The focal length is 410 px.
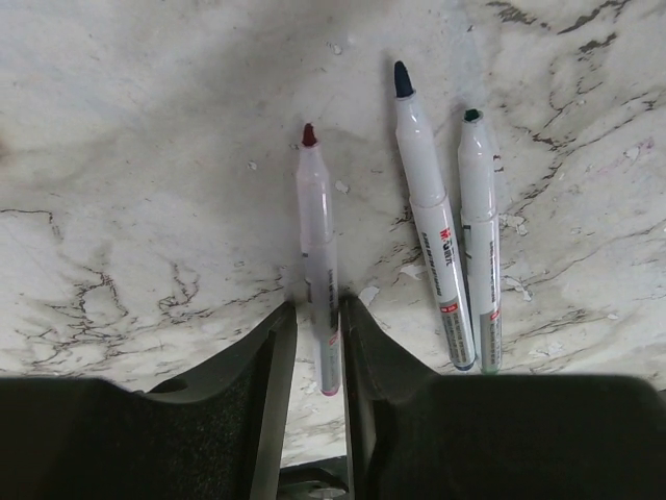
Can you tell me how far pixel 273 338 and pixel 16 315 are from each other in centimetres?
10.5

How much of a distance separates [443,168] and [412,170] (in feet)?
0.039

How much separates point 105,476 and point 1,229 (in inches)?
4.48

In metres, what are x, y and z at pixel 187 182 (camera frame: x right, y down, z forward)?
(-0.038, -0.019, 0.104)

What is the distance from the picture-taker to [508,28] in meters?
0.080

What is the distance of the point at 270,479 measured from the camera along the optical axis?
3.31 inches

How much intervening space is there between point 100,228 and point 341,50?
0.082 m

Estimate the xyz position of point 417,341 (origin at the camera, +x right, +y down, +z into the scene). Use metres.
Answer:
(0.034, 0.036, 0.172)

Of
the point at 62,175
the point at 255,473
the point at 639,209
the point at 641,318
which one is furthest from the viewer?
the point at 641,318

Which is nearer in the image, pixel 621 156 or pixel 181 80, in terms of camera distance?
pixel 181 80

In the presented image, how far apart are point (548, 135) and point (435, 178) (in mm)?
31

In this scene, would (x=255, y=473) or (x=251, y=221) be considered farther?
(x=251, y=221)

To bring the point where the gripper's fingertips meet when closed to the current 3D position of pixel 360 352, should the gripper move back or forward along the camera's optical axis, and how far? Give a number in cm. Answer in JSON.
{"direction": "back", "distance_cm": 5.6}

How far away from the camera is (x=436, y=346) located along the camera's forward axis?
0.176 m

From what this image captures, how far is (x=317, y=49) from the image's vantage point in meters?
0.081

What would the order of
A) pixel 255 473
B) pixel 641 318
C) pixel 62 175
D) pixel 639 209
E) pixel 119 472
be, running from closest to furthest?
pixel 119 472, pixel 255 473, pixel 62 175, pixel 639 209, pixel 641 318

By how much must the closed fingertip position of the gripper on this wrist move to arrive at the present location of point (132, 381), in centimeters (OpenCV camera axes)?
(-8.7, 3.9, 3.7)

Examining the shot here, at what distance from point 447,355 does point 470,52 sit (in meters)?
0.135

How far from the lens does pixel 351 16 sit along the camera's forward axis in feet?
0.253

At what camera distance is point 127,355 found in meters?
0.168

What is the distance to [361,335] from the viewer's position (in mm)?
104

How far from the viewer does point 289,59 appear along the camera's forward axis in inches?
3.25

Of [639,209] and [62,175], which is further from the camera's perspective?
[639,209]

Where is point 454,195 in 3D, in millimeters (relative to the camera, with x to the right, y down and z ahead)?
(32, -16, 110)

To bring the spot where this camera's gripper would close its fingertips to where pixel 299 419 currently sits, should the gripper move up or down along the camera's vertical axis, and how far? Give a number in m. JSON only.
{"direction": "down", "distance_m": 0.074}

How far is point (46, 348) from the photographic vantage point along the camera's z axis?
6.32 inches

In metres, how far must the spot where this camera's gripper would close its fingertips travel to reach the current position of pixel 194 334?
0.051
